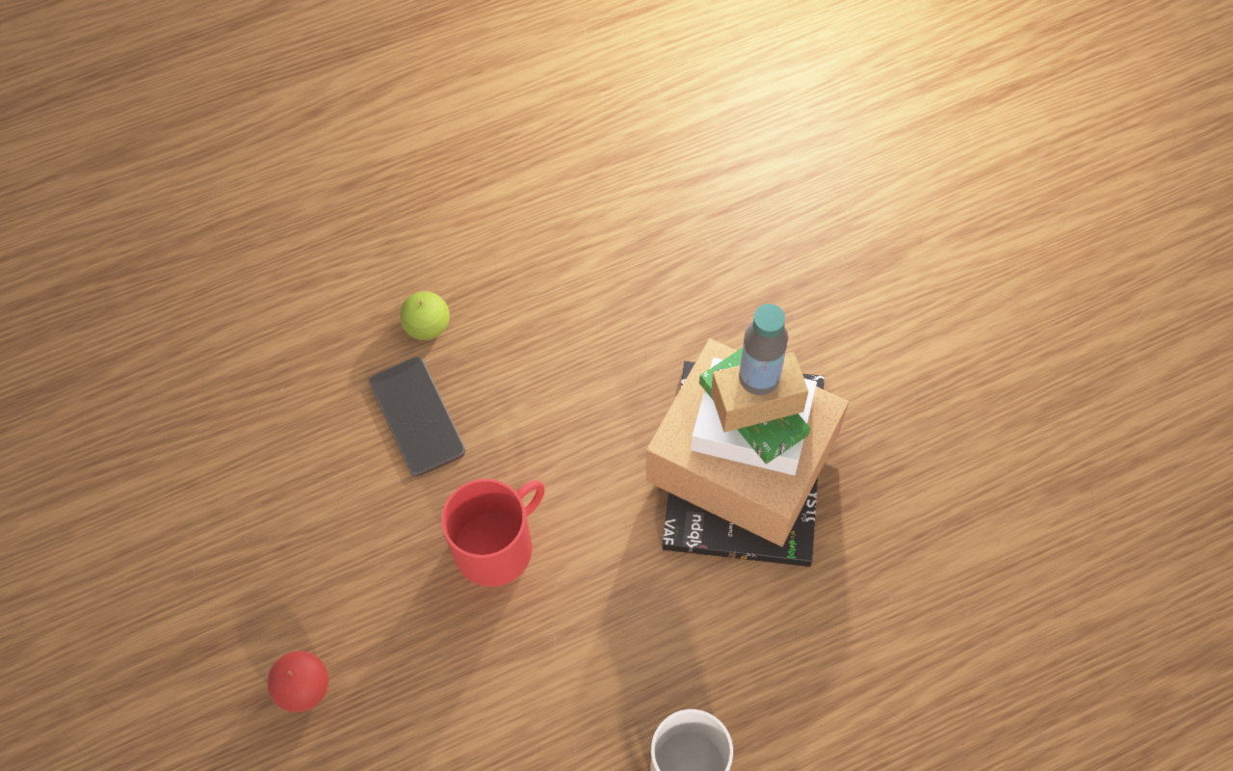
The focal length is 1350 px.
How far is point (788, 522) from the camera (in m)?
1.450
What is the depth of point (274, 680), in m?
1.427
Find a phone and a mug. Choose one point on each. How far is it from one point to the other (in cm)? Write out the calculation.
Phone: at (417, 416), depth ≈ 161.2 cm
Mug: at (490, 529), depth ≈ 155.2 cm
Gap across the image ≈ 15.9 cm
Depth gap = 161.2 - 155.2 = 6.0 cm
Distance = √(gap across the image² + depth gap²) = √(15.9² + 6.0²) = 17.0 cm
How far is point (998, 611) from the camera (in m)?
1.503
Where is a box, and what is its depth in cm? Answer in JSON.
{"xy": [758, 408], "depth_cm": 138.3}
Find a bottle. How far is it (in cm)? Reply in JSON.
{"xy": [764, 351], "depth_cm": 129.6}
